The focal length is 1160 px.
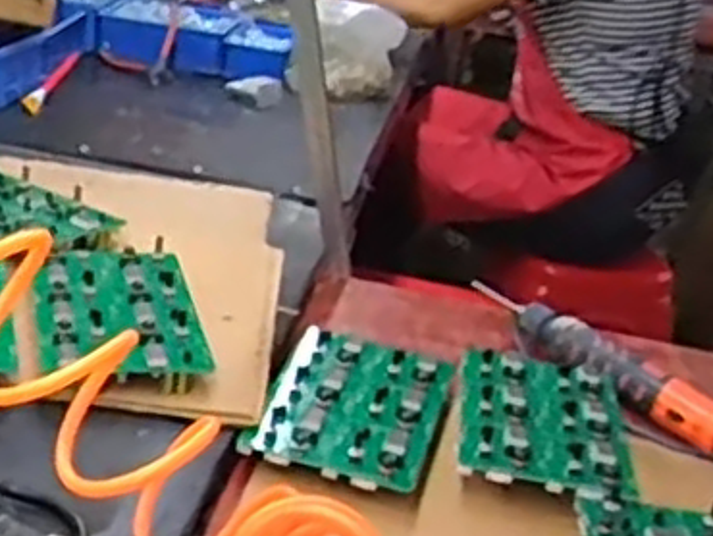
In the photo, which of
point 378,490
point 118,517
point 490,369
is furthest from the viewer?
point 490,369

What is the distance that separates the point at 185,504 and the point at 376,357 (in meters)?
0.303

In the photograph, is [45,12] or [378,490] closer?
[378,490]

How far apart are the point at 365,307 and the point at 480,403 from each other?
23.6 cm

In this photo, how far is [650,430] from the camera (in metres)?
1.050

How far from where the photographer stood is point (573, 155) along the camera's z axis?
235.5 cm

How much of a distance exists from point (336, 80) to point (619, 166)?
762 mm

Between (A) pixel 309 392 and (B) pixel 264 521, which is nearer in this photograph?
(B) pixel 264 521

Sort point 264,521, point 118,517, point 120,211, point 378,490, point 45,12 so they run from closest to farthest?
point 264,521
point 118,517
point 378,490
point 120,211
point 45,12

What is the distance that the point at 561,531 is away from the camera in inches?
33.08

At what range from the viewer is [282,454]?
0.846m

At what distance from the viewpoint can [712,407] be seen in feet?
3.401

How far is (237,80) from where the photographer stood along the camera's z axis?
1775mm

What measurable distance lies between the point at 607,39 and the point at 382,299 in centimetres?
145.2

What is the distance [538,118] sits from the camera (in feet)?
7.877

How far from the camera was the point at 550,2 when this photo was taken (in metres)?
2.404

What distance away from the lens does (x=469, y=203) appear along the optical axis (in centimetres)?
235.8

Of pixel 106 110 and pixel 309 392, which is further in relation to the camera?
pixel 106 110

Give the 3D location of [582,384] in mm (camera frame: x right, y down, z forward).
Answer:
(197, 103, 1039)

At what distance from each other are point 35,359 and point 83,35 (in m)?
1.106

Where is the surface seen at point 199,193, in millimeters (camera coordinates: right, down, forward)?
(-174, -82, 1286)

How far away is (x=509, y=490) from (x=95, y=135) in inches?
33.35

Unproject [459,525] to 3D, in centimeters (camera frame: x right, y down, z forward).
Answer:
(7.3, 18.4, 82.8)
